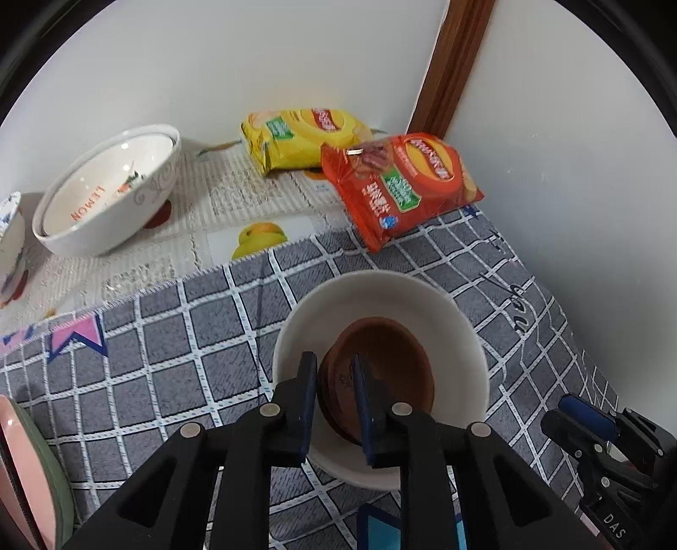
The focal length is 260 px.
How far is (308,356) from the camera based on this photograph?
112mm

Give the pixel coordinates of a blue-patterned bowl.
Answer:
[11, 241]

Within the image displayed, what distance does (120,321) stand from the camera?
0.158 meters

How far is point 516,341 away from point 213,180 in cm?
36.3

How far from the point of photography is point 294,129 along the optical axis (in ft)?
0.838

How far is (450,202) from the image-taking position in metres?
0.255

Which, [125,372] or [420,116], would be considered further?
[420,116]

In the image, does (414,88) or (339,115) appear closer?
(339,115)

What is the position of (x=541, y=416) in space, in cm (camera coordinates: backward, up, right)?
(-17.2, -11.8, 20.1)

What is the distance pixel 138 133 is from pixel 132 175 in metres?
0.057

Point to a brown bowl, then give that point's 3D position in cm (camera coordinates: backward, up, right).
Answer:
[389, 364], at (-14.9, -4.2, 3.3)

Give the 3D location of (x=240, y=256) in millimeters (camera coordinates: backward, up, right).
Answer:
(-207, 32, -79)

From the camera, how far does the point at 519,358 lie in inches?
7.74

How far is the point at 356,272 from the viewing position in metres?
0.151

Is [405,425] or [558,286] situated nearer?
[405,425]

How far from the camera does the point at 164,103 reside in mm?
216

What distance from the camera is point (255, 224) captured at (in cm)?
22.6

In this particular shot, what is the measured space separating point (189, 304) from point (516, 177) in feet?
1.643

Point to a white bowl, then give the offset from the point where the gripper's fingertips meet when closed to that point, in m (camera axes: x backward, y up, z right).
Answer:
[381,292], offset (-0.029, 0.036, 0.029)

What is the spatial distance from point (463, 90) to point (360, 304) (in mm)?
484
